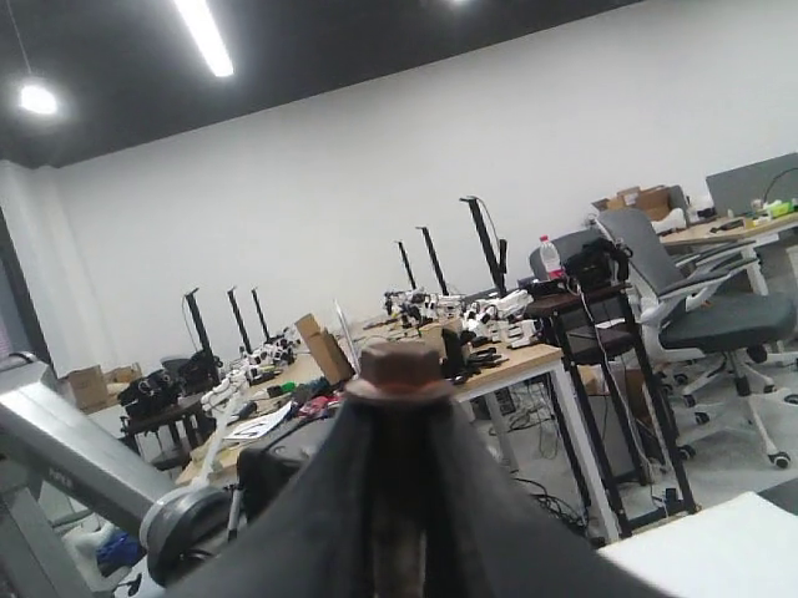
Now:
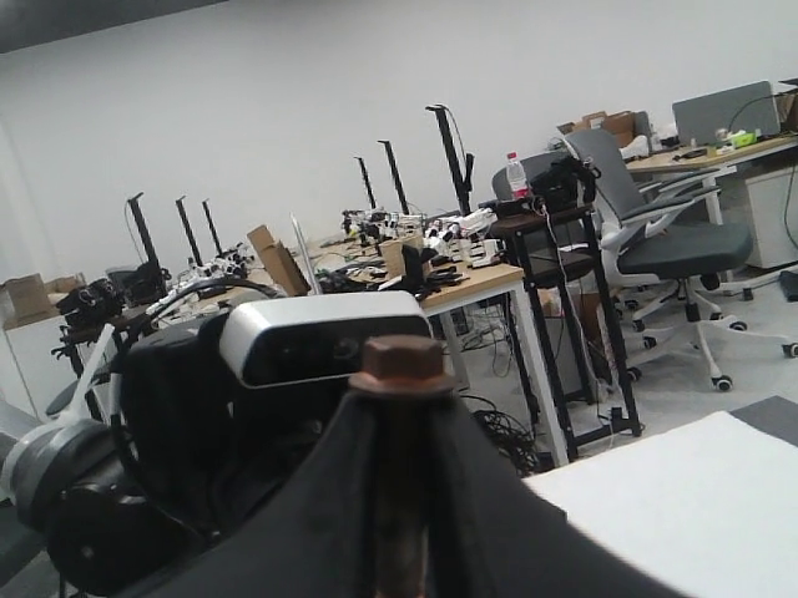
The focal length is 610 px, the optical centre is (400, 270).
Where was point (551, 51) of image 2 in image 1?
[580, 133]
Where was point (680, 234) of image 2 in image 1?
[722, 306]
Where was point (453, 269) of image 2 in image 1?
[492, 350]
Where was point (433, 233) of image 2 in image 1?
[471, 316]
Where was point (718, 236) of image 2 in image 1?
[760, 308]
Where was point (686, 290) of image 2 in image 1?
[733, 364]
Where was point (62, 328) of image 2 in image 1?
[123, 418]
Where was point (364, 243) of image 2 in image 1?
[406, 324]
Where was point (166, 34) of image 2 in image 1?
[219, 138]
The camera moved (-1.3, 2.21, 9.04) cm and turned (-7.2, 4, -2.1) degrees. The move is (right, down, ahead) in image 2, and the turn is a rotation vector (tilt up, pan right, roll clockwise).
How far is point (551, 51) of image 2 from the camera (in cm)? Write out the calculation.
In image 1: (580, 133)
Lens distortion: small
Corrected for the turn = (580, 133) rotated by (7.2, -4, 2.1) degrees = (546, 59)
Disparity in y = 59 - 51 = 8 px, too small to triangulate
Depth ~ 443.8 cm
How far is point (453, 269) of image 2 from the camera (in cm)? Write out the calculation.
In image 1: (492, 350)
Lens distortion: small
Corrected for the turn = (492, 350) rotated by (7.2, -4, 2.1) degrees = (447, 275)
Disparity in x = 447 - 453 = -6 px, too small to triangulate
Depth ~ 200.6 cm
